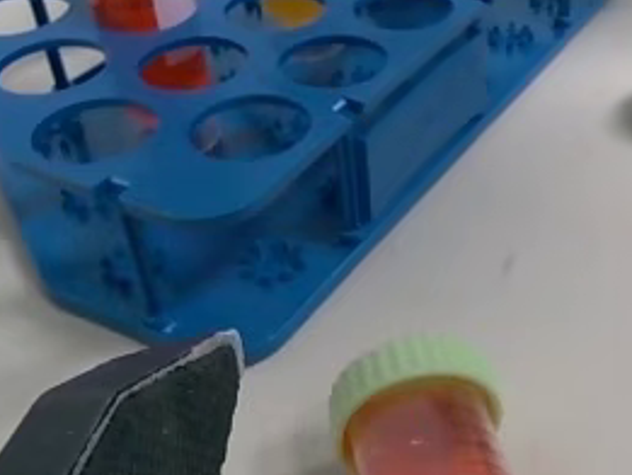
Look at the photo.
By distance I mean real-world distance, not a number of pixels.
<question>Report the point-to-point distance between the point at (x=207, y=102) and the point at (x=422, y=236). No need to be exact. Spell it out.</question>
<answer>seven centimetres</answer>
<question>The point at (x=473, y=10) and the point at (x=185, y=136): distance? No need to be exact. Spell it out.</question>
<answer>nine centimetres</answer>
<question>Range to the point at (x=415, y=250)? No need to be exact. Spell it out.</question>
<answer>twenty-six centimetres</answer>
